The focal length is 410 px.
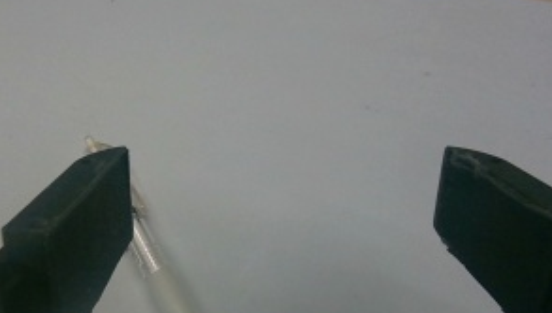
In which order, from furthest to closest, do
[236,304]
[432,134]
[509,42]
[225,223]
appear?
1. [509,42]
2. [432,134]
3. [225,223]
4. [236,304]

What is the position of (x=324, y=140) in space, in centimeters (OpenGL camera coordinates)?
(2.6, 0.9, -22.6)

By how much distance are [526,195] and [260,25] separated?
253 mm

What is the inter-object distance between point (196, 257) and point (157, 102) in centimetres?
10.8

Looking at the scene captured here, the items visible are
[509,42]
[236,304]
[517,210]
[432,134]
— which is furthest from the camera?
[509,42]

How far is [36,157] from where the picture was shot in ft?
0.712

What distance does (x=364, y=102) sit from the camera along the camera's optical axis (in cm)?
24.5

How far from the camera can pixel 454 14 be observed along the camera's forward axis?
30.8 cm

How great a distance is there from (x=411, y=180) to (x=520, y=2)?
204mm

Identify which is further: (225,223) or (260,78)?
(260,78)

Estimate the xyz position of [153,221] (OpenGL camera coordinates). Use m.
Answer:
(-0.058, -0.031, -0.192)

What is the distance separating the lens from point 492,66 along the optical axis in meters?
0.268

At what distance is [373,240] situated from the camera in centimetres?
18.7

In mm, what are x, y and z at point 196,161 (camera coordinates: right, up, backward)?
(-42, -2, -216)

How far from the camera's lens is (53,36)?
0.295 meters

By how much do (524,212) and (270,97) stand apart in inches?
7.37

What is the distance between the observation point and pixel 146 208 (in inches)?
7.74

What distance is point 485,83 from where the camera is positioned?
25.7 cm

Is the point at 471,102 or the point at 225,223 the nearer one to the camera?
the point at 225,223

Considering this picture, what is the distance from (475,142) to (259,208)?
0.401ft

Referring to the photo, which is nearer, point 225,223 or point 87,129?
point 225,223

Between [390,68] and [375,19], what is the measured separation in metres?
0.058

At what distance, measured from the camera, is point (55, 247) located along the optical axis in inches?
2.52
